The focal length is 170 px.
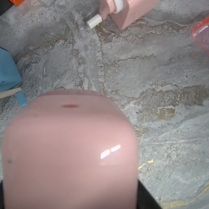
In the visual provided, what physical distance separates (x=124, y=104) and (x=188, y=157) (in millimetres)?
105

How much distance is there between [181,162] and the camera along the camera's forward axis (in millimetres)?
258

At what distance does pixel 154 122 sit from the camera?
25.2 centimetres

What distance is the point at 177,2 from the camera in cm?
24.2

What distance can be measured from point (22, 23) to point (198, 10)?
25.7cm

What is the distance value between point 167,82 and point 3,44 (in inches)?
9.95

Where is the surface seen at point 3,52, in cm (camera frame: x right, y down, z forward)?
(-14.2, -6.9, 20.5)

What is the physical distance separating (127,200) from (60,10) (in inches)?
9.67

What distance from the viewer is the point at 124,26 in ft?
0.738

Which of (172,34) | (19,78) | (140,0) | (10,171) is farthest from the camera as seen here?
(172,34)

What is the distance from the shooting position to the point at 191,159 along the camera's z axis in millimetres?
258

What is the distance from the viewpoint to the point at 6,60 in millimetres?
202

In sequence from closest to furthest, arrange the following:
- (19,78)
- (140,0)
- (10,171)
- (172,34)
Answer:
(10,171), (140,0), (19,78), (172,34)

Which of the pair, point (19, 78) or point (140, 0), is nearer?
point (140, 0)

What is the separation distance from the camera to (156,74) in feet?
0.813

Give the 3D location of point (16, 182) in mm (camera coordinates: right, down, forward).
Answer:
(-34, 28, 62)

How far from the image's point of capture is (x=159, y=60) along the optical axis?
0.247 m

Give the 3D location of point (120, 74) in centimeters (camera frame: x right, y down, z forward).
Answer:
(2.0, -4.2, 24.5)

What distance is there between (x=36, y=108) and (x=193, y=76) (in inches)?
9.39

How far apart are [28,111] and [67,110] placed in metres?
0.016

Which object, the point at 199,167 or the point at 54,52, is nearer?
the point at 54,52

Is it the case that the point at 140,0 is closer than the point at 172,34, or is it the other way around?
the point at 140,0

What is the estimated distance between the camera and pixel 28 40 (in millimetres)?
233
